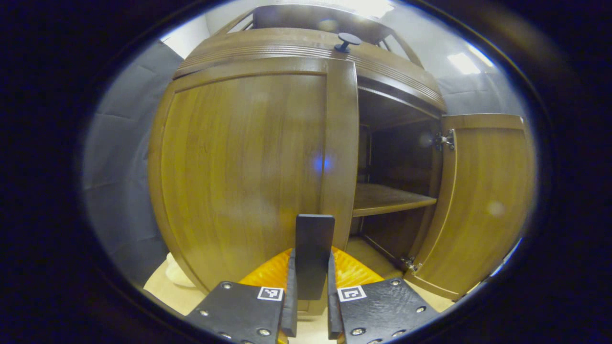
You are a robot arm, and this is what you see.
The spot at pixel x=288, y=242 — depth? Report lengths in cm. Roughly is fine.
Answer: 16 cm from the camera.
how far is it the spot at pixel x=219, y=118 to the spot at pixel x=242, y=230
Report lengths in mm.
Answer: That's roughly 144 mm.
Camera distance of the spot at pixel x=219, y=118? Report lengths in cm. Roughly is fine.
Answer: Approximately 14 cm.
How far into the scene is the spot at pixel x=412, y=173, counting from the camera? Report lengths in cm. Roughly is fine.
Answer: Looks like 36 cm.
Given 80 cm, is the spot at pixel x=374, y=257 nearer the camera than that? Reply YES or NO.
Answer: YES.
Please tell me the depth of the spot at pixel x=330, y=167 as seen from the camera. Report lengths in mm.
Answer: Looks like 157 mm.
